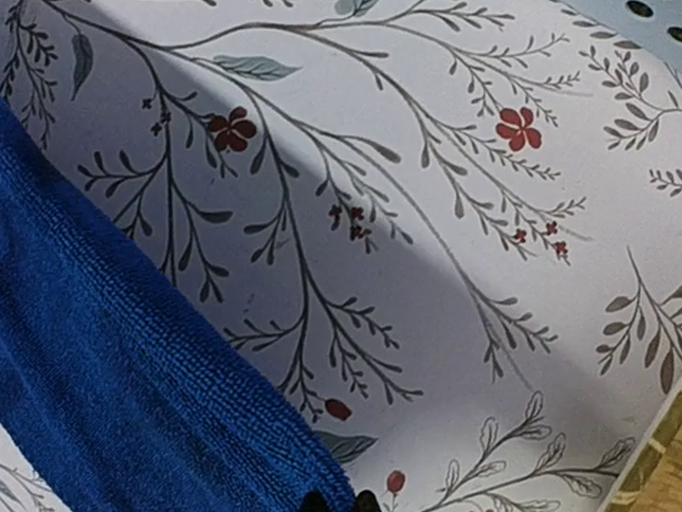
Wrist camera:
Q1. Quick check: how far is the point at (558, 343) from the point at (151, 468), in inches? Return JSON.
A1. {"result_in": 5.5}

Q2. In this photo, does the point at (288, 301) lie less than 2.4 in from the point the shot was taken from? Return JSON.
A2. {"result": false}

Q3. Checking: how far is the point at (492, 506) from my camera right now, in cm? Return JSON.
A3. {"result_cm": 14.0}

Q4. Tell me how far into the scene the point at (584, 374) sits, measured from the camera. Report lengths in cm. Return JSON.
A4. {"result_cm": 13.7}

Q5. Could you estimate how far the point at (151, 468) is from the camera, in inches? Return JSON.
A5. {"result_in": 5.9}

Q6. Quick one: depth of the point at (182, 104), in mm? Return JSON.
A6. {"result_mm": 155}

